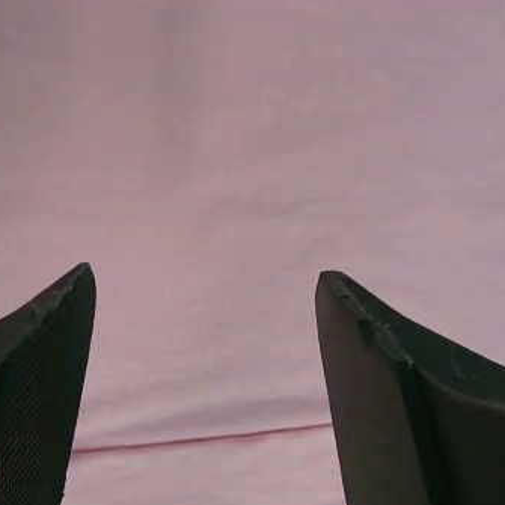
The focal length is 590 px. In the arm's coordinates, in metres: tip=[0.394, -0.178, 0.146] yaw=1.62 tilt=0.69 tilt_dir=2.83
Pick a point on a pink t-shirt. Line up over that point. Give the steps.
Pink t-shirt: pixel (216, 125)
Going straight down, the gripper lands at: (133, 181)
Offset right in the image: about 0.038 m
Offset up in the image: about 0.024 m
Image right, in the arm's axes = (cos(yaw), sin(yaw)) = (cos(1.62), sin(1.62)) = (-0.049, 0.999)
Image up, in the arm's axes = (-sin(yaw), cos(yaw)) = (-0.999, -0.049)
Move = offset right * image right + offset up * image up = 0.038 * (-0.049, 0.999) + 0.024 * (-0.999, -0.049) = (-0.026, 0.037) m
Target = tip + move = (0.394, -0.178) + (-0.026, 0.037) = (0.368, -0.141) m
Length of the move = sqrt((-0.026)^2 + 0.037^2) = 0.045 m
Lined up before the move (within 0.02 m)? 0.045 >= 0.02, so no
